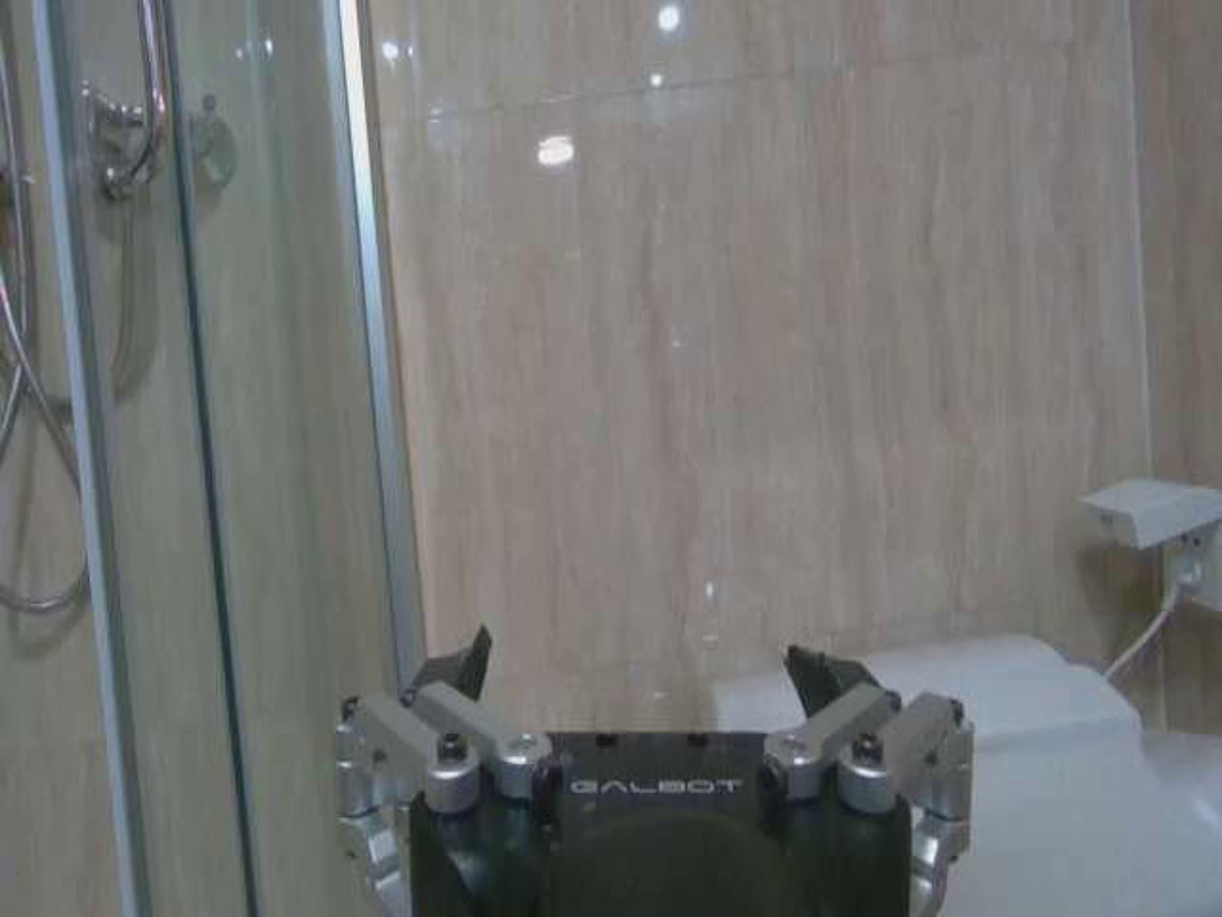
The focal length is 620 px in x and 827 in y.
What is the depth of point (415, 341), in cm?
84.9
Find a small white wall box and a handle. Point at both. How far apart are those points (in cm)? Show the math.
Small white wall box: at (1142, 514), depth ~ 74.9 cm
Handle: at (121, 180), depth ~ 42.5 cm
Difference in the image plane ~ 100.0 cm
Depth difference = 74.9 - 42.5 = 32.4 cm
Straight-line distance = sqrt(difference in the image plane**2 + depth difference**2) = sqrt(100.0**2 + 32.4**2) = 105.1 cm
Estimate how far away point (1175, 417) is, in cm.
83.8
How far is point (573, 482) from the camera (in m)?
0.850
